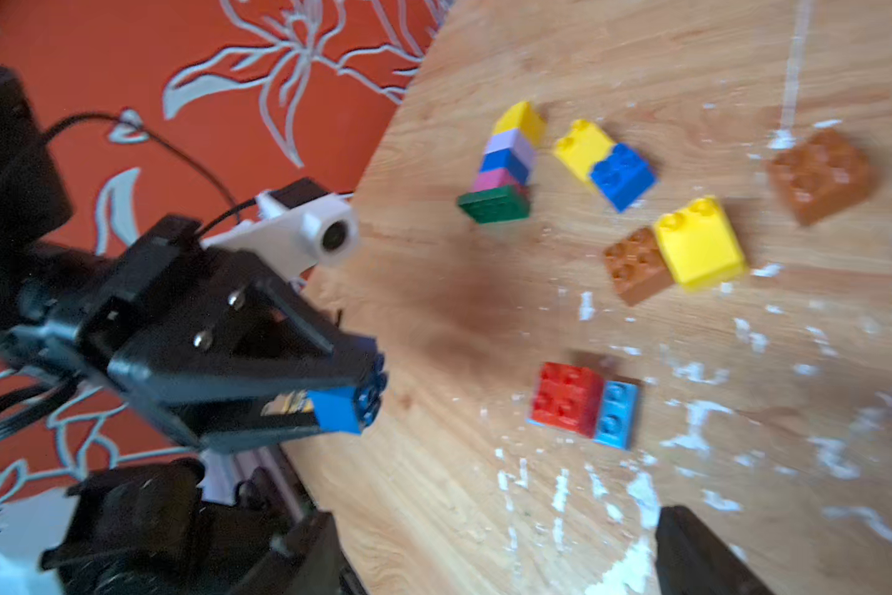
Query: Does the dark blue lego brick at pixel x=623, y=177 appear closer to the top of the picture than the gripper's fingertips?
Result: yes
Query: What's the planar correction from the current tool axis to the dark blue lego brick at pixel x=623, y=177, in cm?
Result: 8.1 to the right, 2.7 up
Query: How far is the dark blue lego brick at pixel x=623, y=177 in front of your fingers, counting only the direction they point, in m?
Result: 0.216
